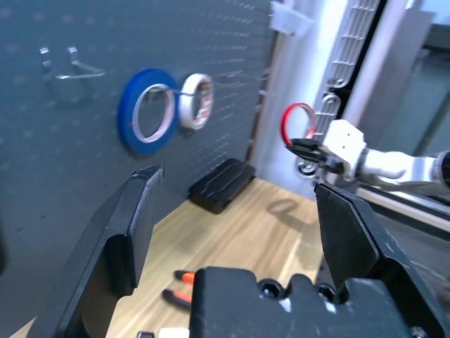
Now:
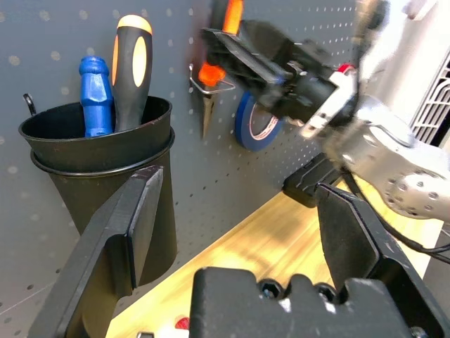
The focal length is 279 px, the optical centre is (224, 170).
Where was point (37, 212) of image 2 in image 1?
out of view
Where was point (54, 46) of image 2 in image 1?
out of view
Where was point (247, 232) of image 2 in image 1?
hidden
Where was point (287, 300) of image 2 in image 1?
on the gripper
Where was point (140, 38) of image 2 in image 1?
out of view
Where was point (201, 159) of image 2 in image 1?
[74, 161]
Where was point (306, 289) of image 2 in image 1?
on the gripper
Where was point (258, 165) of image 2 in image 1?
hidden
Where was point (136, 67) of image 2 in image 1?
out of view
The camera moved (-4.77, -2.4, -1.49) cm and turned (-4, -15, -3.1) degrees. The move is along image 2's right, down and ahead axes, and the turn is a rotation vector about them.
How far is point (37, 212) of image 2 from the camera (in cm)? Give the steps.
Match in image 1: out of view, so can't triangulate
Depth ≈ 21.7 cm
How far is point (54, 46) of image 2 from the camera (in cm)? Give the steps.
Match in image 1: out of view, so can't triangulate
Depth ≈ 18.6 cm
